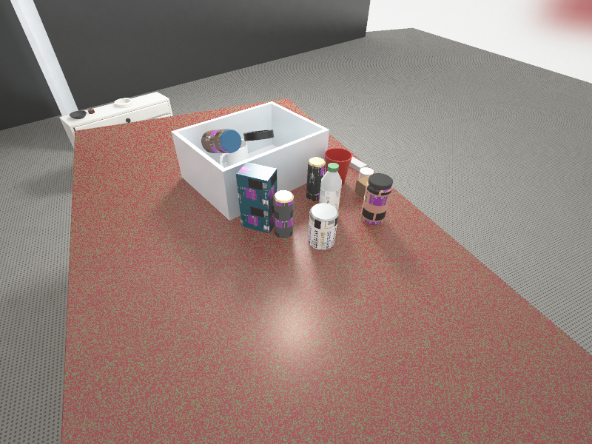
Along the camera's viewing axis, the jar near (221, 140) is 98.0cm out.
The distance from the camera to the can near (283, 214) is 87.3cm.
In camera coordinates, the bottle near (331, 186) has a depth of 93.2cm.
The distance from the can near (283, 214) to the jar near (221, 140) is 30.6cm.
The distance between the lens and pixel (260, 203) is 88.7cm.
From the lens, pixel (370, 171) is about 115.5cm away.
Pixel (267, 143) lies at roughly 132.7cm from the camera.
